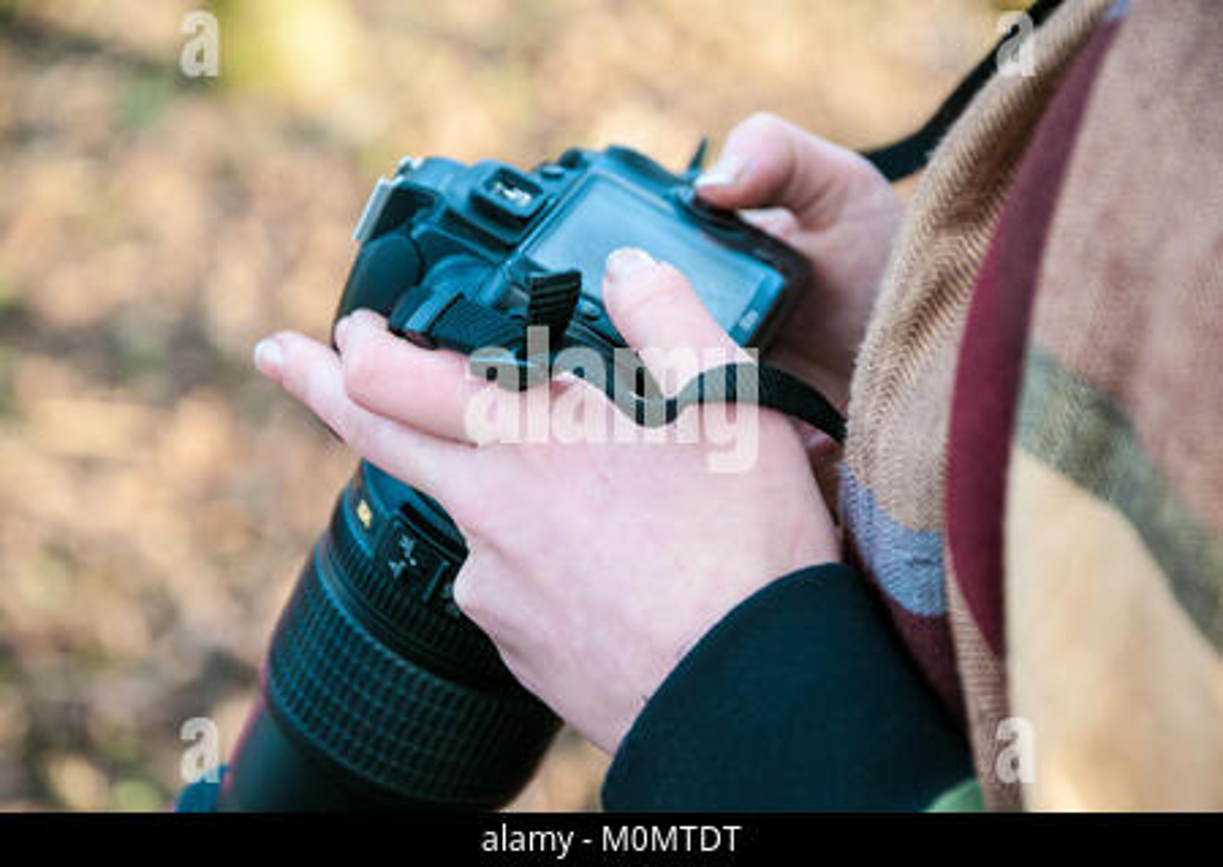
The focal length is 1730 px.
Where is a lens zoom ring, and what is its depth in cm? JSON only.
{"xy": [398, 710], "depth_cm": 50.0}
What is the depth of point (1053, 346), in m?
0.35
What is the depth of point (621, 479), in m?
0.42
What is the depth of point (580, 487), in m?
0.42
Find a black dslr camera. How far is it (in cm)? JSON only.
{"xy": [398, 544], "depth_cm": 48.1}
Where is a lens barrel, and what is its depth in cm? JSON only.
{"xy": [384, 675], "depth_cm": 49.9}
